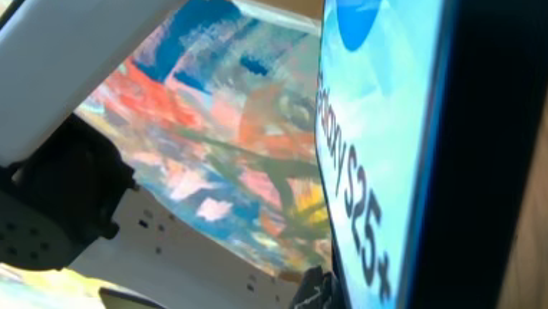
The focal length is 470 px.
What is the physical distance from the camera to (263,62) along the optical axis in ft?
3.084

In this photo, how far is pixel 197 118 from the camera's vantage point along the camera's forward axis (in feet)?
3.674

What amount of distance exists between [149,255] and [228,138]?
2.604ft

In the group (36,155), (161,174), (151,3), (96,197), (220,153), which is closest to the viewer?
(151,3)

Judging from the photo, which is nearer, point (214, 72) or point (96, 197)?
point (96, 197)

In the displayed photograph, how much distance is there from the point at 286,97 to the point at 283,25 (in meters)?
0.189

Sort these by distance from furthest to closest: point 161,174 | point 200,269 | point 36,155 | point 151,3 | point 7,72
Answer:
point 161,174 → point 200,269 → point 36,155 → point 7,72 → point 151,3

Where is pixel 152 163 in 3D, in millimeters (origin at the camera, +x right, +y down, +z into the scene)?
(-317, 21, 1294)

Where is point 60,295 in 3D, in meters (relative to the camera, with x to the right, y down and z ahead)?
(-0.947, 0.629, 2.265)

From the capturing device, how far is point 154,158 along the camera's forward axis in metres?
1.280

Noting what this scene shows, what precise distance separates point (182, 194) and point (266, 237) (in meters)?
0.309

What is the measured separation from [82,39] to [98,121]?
3.242 ft

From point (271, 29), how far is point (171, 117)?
38.0 cm

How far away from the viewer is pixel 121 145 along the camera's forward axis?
125.7cm

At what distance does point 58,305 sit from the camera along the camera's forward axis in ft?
7.809

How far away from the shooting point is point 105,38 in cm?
25.8

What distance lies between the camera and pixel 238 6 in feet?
2.745

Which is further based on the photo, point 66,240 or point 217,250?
point 217,250

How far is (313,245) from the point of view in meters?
1.509

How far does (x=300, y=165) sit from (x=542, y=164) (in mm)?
844

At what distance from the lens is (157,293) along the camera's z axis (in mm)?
387

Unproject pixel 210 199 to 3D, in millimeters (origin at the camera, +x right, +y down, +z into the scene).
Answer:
(-179, 127, 1397)

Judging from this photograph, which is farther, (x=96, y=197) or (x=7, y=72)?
(x=96, y=197)
